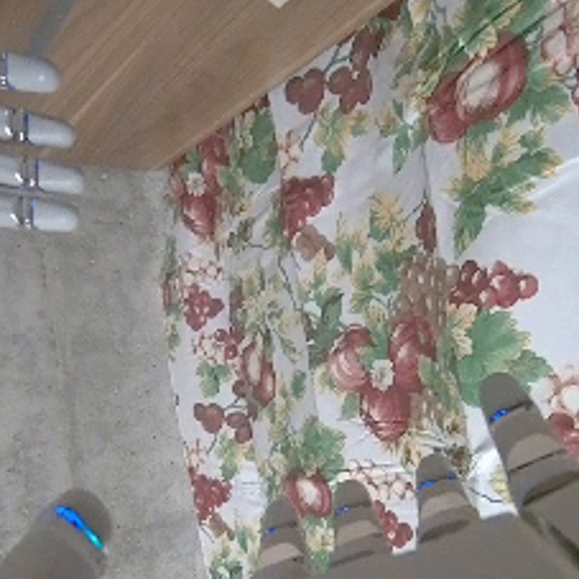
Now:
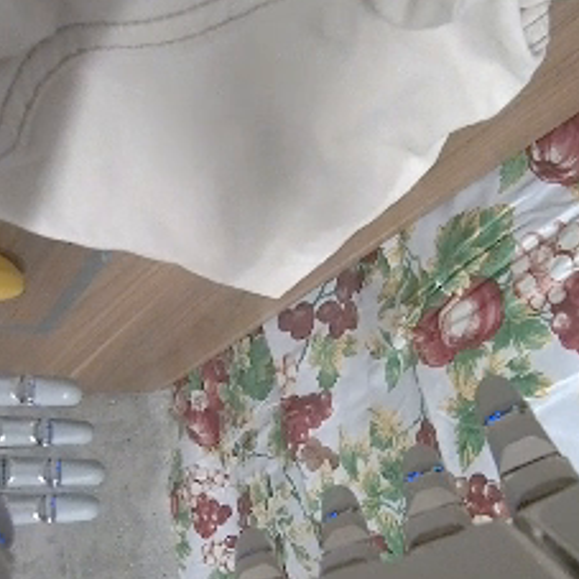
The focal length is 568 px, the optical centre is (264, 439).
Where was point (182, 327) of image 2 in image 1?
[180, 83]
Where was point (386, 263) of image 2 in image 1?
[409, 19]
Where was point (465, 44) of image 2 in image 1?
out of view
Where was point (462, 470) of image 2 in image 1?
[456, 256]
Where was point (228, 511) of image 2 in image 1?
[219, 305]
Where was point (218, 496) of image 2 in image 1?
[210, 288]
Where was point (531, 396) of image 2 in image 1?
[539, 182]
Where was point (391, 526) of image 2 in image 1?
[378, 319]
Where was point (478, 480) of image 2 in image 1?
[470, 268]
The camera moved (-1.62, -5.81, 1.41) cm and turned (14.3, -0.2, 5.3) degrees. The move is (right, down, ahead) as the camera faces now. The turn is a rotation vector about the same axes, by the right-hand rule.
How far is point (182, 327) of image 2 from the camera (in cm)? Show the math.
In image 1: (180, 83)
Lens distortion: small, but non-square pixels can throw off triangulation
Depth by eye ≈ 64.1 cm
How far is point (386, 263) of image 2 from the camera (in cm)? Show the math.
In image 1: (409, 19)
Lens distortion: small, but non-square pixels can throw off triangulation
Depth by eye ≈ 57.7 cm
